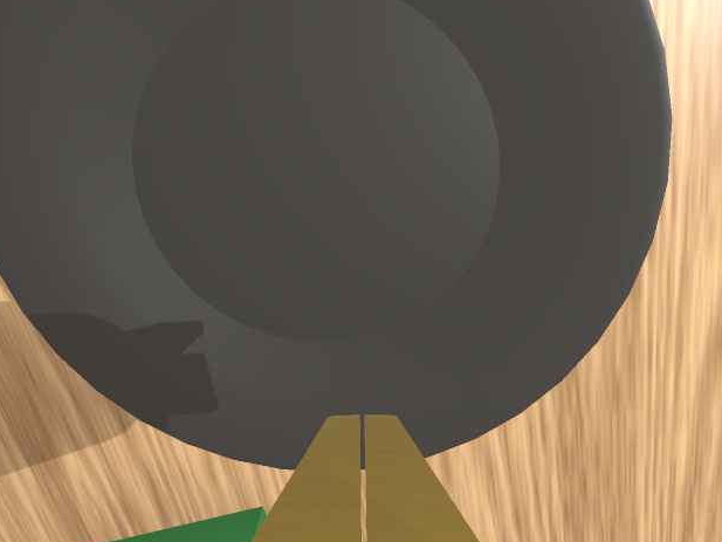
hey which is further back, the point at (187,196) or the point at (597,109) the point at (187,196)
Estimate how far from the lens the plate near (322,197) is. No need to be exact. ~19 cm
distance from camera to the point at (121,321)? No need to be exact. ~21 cm
